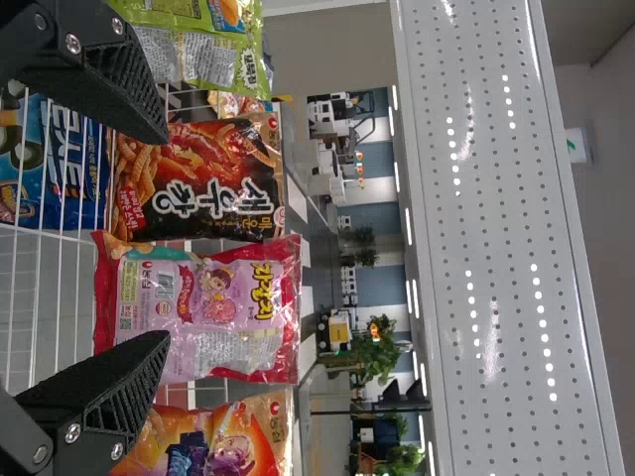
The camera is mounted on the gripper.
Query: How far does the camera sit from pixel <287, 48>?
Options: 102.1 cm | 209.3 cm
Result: 209.3 cm
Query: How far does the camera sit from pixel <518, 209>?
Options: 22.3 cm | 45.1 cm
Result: 45.1 cm
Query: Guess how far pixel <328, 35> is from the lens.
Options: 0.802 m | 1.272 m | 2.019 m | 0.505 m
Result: 2.019 m
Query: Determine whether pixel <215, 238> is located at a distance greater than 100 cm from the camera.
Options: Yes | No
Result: No
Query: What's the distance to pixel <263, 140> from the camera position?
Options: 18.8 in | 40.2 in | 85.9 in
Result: 18.8 in
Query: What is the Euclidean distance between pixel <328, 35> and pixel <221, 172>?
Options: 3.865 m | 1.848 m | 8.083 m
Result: 1.848 m
